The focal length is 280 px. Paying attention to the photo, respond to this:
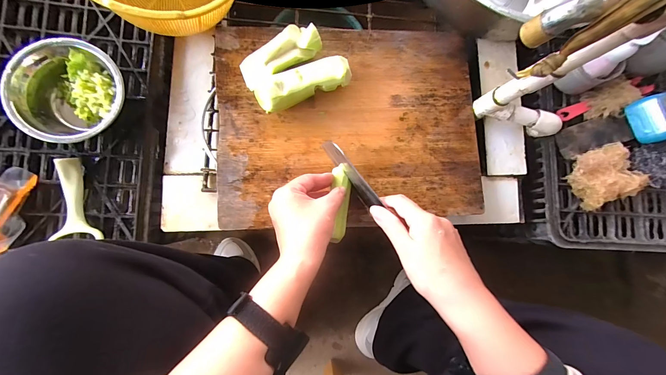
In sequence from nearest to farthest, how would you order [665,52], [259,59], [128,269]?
[128,269]
[259,59]
[665,52]

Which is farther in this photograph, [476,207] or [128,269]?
[476,207]

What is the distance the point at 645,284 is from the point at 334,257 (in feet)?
2.968

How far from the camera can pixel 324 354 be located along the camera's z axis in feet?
2.219

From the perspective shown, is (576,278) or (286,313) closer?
(286,313)

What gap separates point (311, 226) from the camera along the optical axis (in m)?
0.306

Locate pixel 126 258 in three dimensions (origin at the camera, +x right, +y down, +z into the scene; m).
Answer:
(-0.194, 0.067, 0.263)

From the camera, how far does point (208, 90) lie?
0.432 meters

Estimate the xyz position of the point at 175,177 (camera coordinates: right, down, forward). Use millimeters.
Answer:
(-236, -15, 421)

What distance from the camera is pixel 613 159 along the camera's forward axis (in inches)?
17.88

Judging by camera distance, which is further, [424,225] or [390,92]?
[390,92]

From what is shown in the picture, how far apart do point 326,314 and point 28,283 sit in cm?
58.3

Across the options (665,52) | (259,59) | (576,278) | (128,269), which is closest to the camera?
(128,269)

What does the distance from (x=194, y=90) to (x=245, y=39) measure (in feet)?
0.368

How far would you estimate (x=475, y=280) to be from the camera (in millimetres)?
280

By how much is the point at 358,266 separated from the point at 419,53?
1.641ft

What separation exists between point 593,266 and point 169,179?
103.6 centimetres

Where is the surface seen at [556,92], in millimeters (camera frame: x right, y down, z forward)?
(404, -172, 507)

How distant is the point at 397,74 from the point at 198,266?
0.413 m

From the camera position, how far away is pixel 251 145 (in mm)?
408

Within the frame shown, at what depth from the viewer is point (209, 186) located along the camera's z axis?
41.9 cm

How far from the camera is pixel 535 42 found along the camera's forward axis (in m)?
0.218

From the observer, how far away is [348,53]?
1.443 feet
